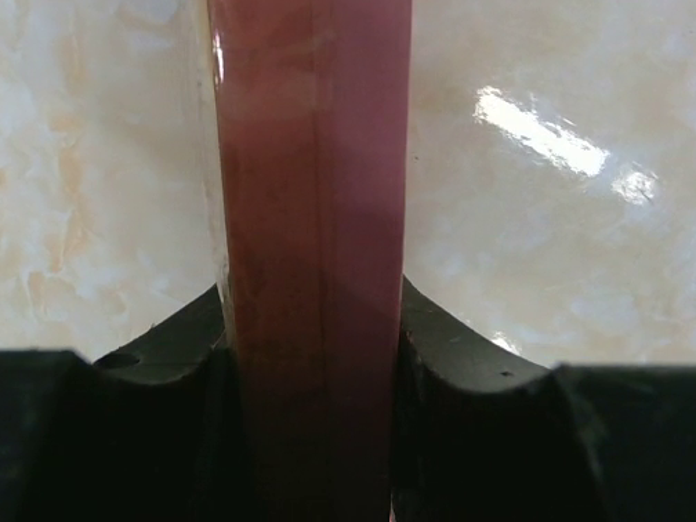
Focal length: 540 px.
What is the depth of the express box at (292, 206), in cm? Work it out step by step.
Real size: about 2.4 cm
Edge pixels: (222, 209), (403, 203)
Size in the image = sqrt((403 - 222)^2 + (209 - 203)^2) = 181 px
Distance from the camera = focal length * real size / size in the image = 540 * 2.4 / 181 = 7.2 cm
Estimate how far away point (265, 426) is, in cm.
5.1
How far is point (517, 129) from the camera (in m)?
0.15
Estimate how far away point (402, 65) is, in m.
0.07
